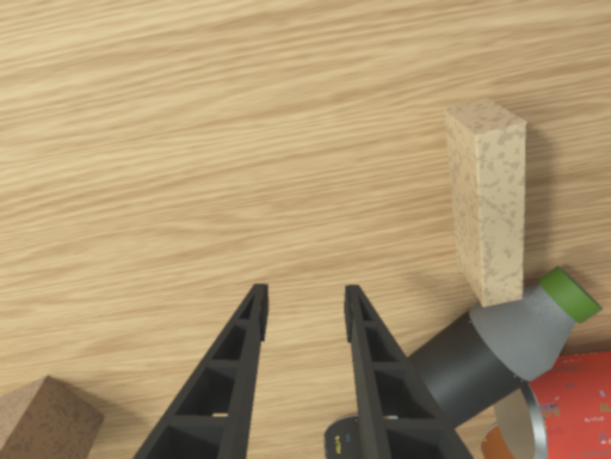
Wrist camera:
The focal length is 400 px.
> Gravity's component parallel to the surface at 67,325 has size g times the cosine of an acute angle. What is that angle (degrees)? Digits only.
90
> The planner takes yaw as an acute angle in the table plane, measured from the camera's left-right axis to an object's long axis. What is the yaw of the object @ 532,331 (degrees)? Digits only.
52
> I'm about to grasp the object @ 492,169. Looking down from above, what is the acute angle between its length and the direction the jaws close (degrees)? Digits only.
74
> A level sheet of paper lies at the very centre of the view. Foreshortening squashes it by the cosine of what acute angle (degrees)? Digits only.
32
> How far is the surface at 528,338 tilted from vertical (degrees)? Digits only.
48
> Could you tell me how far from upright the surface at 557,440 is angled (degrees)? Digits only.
59
